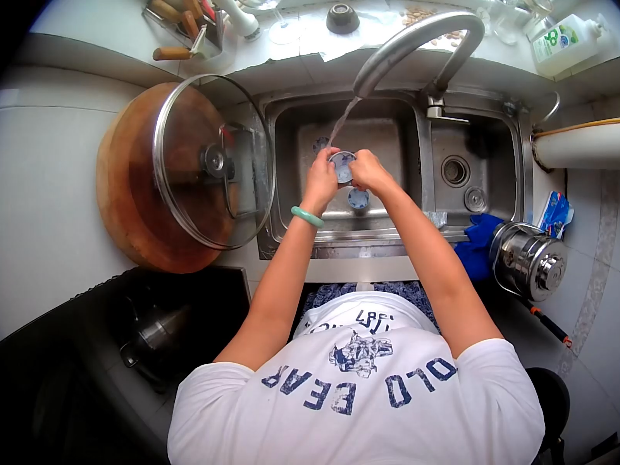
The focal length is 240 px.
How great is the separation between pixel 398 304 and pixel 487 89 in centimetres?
61.8

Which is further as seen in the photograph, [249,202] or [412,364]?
[249,202]

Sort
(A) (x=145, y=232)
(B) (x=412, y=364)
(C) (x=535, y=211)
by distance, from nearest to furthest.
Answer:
(B) (x=412, y=364)
(A) (x=145, y=232)
(C) (x=535, y=211)

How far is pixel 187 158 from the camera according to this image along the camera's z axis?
1.247 feet

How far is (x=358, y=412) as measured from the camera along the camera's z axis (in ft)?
0.570

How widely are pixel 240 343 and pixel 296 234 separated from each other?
20.0 cm

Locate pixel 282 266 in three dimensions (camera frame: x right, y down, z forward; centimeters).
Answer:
(-4.8, 5.7, 39.9)

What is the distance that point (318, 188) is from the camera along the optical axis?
1.350 feet

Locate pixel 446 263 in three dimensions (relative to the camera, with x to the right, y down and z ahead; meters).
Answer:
(0.202, 0.046, 0.311)

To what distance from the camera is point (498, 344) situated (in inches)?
7.59

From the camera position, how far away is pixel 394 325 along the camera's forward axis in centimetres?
34.6

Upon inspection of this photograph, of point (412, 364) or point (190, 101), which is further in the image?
point (190, 101)

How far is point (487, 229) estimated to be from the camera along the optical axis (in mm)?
501

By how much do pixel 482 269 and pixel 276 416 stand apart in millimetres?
637

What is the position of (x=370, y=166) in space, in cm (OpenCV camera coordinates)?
(10.6, -11.8, 39.9)

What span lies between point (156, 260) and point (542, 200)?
96.2 centimetres

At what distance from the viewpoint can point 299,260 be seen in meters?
0.407

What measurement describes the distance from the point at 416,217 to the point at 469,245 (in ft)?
0.960

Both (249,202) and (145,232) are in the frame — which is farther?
(249,202)

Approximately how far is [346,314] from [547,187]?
0.715m

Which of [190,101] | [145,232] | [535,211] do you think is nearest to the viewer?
[145,232]

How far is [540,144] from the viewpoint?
15.75 inches

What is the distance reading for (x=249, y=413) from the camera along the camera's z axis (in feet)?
0.565
